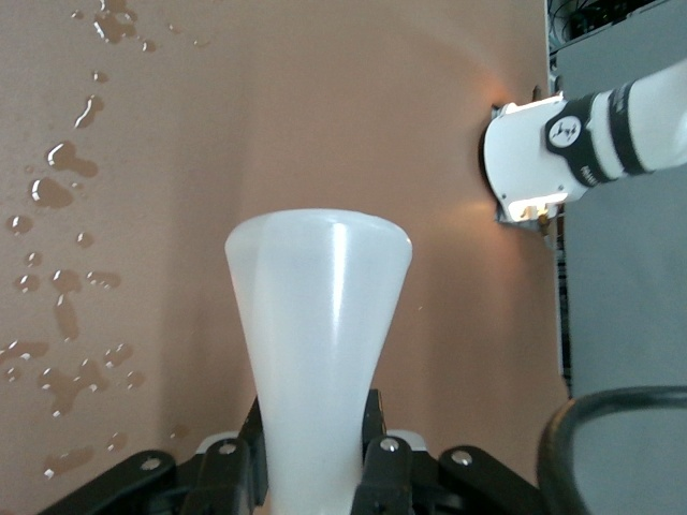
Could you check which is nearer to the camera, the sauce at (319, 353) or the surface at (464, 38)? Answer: The sauce at (319, 353)
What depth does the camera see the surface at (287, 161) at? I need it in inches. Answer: 15.5 in
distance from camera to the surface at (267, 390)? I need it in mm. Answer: 143 mm
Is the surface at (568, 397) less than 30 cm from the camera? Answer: No
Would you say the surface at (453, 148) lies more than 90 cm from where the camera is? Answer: No
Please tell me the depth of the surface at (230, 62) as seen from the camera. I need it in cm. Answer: 36.5 cm
